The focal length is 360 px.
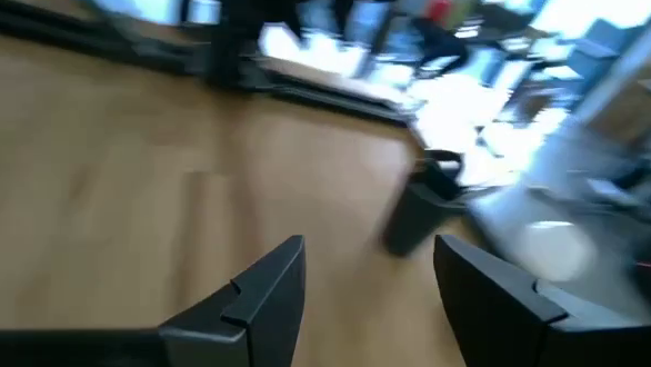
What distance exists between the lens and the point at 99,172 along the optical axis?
15.13 inches

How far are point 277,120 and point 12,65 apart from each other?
336mm

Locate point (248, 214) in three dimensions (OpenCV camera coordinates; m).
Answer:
(-0.087, 0.035, 0.413)

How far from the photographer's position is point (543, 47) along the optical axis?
8.386 ft

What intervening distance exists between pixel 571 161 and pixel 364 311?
4.029 meters

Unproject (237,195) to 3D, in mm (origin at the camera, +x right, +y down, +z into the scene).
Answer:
(-104, 14, 430)

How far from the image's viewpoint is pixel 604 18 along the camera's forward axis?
392.5 centimetres

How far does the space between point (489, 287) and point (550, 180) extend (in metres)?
3.456

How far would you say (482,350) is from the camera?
0.076 metres

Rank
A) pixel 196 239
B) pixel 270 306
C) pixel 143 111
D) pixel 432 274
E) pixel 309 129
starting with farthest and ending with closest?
pixel 309 129 > pixel 143 111 > pixel 432 274 > pixel 196 239 > pixel 270 306

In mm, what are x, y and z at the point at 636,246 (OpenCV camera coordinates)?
(2180, 442, 2393)

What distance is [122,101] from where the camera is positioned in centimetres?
48.4

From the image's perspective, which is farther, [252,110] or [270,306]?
[252,110]

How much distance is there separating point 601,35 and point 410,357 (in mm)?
5236

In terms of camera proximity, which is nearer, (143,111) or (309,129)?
(143,111)

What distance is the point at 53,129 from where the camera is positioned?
1.333ft

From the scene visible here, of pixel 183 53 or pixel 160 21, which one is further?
pixel 160 21

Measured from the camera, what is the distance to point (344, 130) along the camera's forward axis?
2.097ft

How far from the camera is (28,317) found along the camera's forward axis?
0.872 feet

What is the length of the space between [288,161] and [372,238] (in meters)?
0.162

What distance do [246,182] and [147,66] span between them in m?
0.273

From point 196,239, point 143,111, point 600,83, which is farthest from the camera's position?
point 600,83

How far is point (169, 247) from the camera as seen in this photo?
34.7 cm
